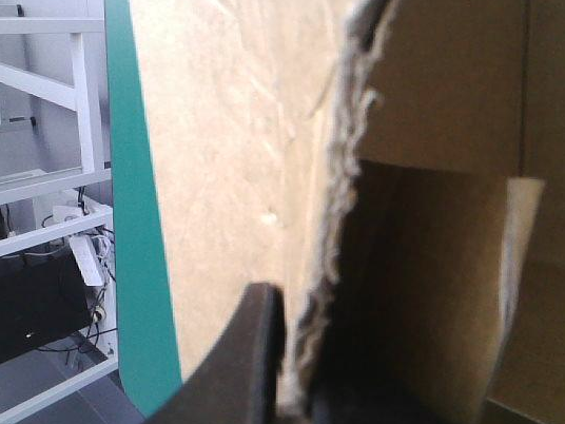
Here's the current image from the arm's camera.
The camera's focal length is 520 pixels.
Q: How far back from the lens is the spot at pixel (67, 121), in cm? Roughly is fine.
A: 279 cm
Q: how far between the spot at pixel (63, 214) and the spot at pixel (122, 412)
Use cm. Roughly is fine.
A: 129 cm
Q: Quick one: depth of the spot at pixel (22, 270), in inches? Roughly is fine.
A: 99 in
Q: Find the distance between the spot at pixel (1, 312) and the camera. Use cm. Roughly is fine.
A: 254 cm
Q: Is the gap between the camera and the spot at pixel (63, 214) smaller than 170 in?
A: Yep
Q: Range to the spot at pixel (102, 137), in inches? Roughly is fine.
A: 100 in
